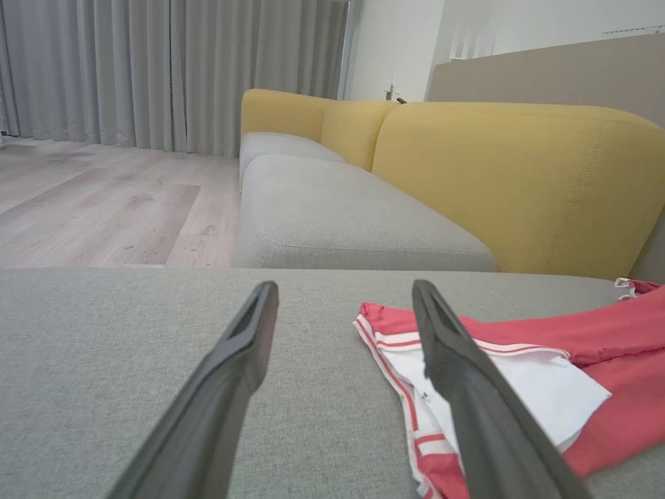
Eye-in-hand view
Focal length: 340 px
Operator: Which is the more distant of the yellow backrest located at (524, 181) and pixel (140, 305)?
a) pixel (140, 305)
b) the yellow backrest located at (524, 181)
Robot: b)
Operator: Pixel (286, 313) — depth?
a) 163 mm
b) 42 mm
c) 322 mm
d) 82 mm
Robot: c)
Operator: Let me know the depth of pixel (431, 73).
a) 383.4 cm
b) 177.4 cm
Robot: b)
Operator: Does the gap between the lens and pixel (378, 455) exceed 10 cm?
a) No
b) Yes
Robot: b)
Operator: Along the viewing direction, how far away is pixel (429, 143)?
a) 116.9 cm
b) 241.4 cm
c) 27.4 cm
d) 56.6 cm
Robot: a)
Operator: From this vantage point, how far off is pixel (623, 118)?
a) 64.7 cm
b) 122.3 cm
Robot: a)
